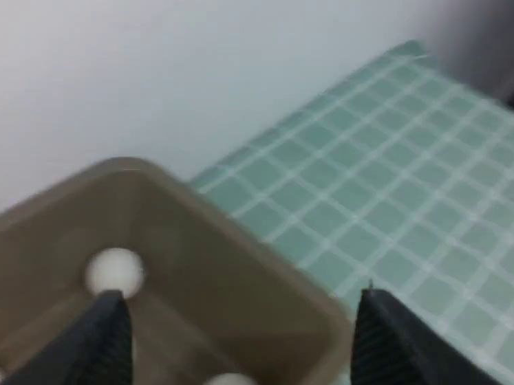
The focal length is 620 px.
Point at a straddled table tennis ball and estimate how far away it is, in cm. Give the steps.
Pixel: (113, 272)
Endpoints: (87, 268), (144, 276)
Apparent size = √((144 - 87)² + (276 - 268)²) = 58 px
Physical size ≈ 4.3 cm
Distance from the camera = focal length × physical size / apparent size = 620 × 4.3 / 58 = 46.0 cm
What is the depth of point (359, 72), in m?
0.778
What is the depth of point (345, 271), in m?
0.537
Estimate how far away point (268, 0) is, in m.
0.512
